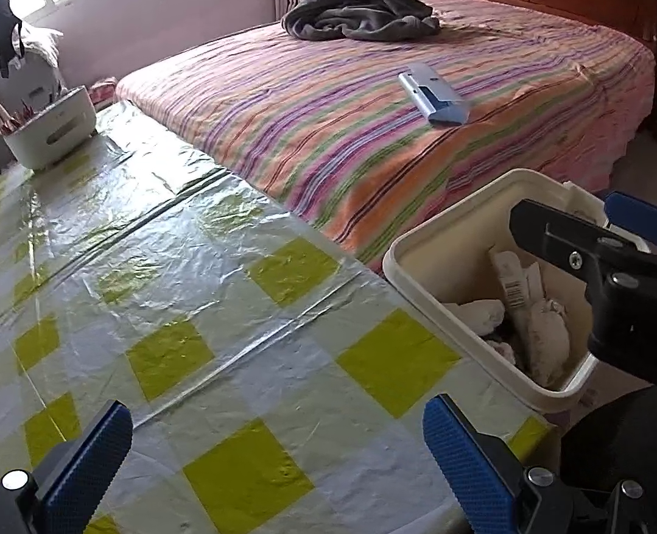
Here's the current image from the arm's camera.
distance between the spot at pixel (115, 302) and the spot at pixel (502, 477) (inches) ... 12.3
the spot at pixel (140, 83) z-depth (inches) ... 40.4
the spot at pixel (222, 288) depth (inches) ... 11.0
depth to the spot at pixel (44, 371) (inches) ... 9.4
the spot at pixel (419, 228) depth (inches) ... 11.1
